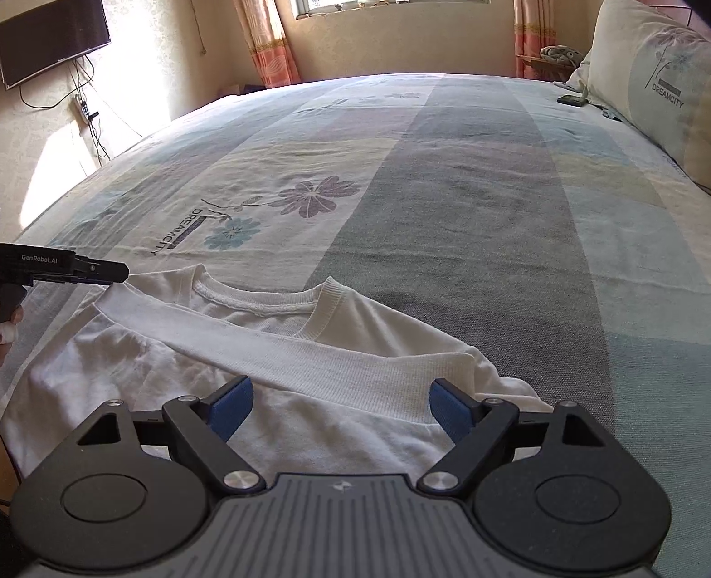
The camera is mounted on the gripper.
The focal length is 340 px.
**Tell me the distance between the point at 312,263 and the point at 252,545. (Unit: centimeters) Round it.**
~26 centimeters

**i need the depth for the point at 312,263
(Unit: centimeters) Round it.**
It's about 29 centimeters away.

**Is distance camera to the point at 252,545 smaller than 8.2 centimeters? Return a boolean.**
true

